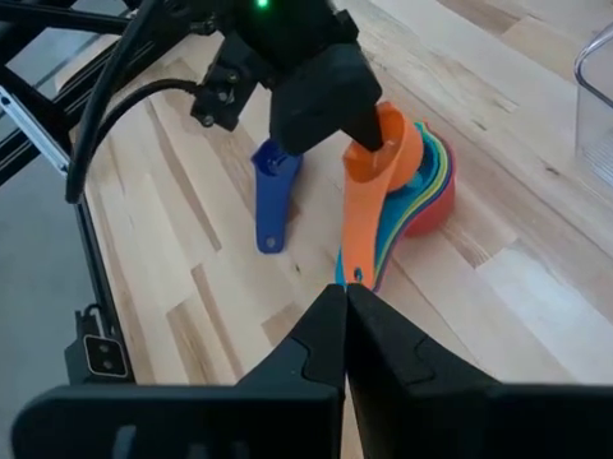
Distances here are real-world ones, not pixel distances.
**What's the as-the-crow-flies distance from the spot at pixel (113, 147) to the spot at pixel (508, 200)?**
52.9 cm.

**Give me the range from the camera to the spot at pixel (391, 370).**
6.4 cm.

**Depth reading at the spot at pixel (152, 272)?**
46.7 cm.

**What margin of depth does the spot at pixel (75, 282) have over the spot at pixel (113, 147)?**
129.1 cm.

**Roughly how far is the spot at pixel (81, 355) from the spot at pixel (152, 272) in the actual scene?**
11.6 cm.

**Please report the distance between the lens and the spot at pixel (81, 355).**
38.0 cm.

